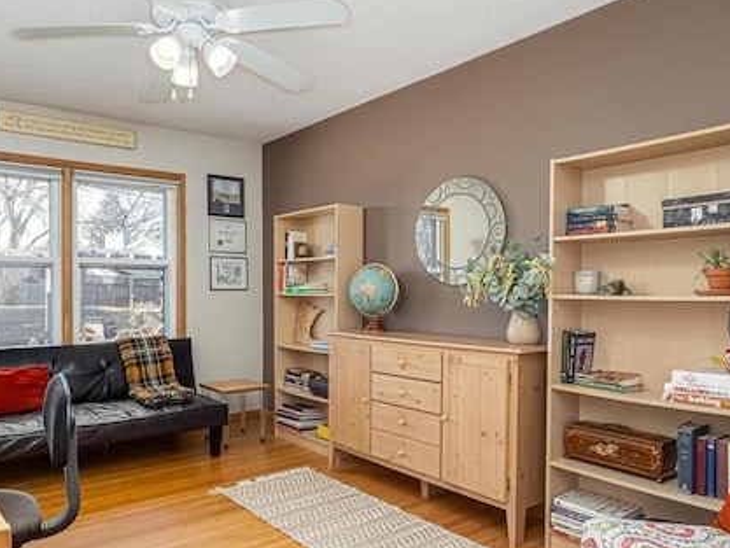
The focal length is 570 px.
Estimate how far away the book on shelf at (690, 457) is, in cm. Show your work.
Opposite edges: (696, 423), (681, 491)
True size ≈ 27.4 cm
Size in the image = √((696 - 681)² + (491 - 423)²) = 70 px
Depth = focal length · true size / size in the image = 570 · 27.4 / 70 = 223.1 cm
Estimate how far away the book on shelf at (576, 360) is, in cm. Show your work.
Opposite edges: (575, 330), (573, 383)
True size ≈ 25.0 cm
Size in the image = √((575 - 573)² + (383 - 330)²) = 53 px
Depth = focal length · true size / size in the image = 570 · 25.0 / 53 = 268.9 cm
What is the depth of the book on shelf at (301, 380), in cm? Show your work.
Opposite edges: (283, 375), (324, 382)
True size ≈ 33.3 cm
Size in the image = √((324 - 283)² + (382 - 375)²) = 42 px
Depth = focal length · true size / size in the image = 570 · 33.3 / 42 = 451.9 cm
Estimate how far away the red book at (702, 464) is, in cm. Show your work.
Opposite edges: (702, 434), (699, 495)
True size ≈ 23.5 cm
Size in the image = √((702 - 699)² + (495 - 434)²) = 61 px
Depth = focal length · true size / size in the image = 570 · 23.5 / 61 = 219.6 cm
